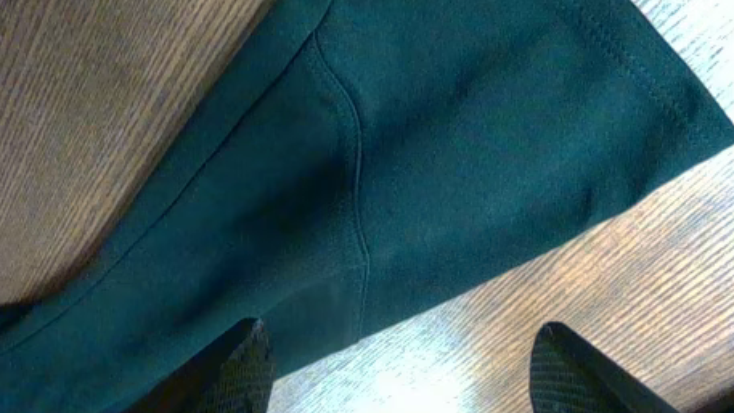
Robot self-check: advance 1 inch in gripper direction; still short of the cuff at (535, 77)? yes
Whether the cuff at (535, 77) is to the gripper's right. yes
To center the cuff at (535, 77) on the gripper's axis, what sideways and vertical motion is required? right 0.042 m, up 0.026 m
